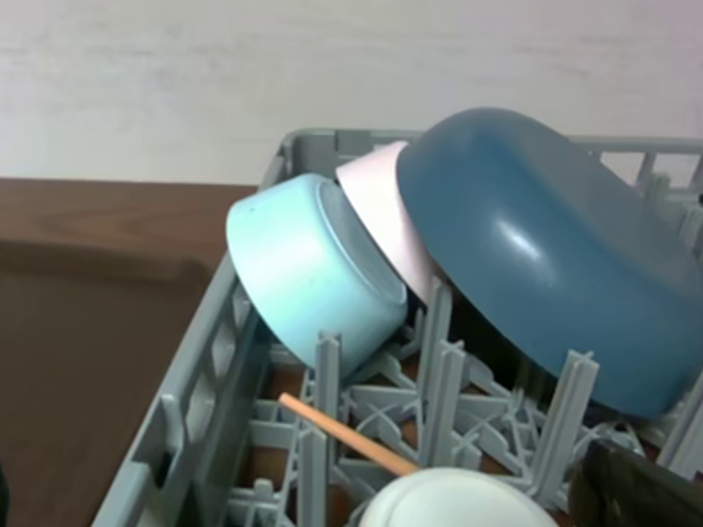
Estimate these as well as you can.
Operator: left/right distance from the fingertips to the light-blue bowl at pixel 323,284
Roughly is fine. Answer in a sentence.
Robot: The arm's lateral step to align the jaws with the light-blue bowl at pixel 323,284 is 2 centimeters to the right.
Operator: how far do the fingers have to go forward to get to the wooden chopstick at pixel 334,428
Roughly is fine. Answer in a sentence.
Robot: Only counting the approach direction, the wooden chopstick at pixel 334,428 is forward of the fingertip plane by 10 centimeters.
Operator: Question for the scene: gripper goes 40 centimeters ahead in its facing direction — is the light-blue bowl at pixel 323,284 still beyond it?
Robot: no
Operator: If the jaws kept going straight ahead, would they pass within 4 centimeters of the wooden chopstick at pixel 334,428?
Robot: no
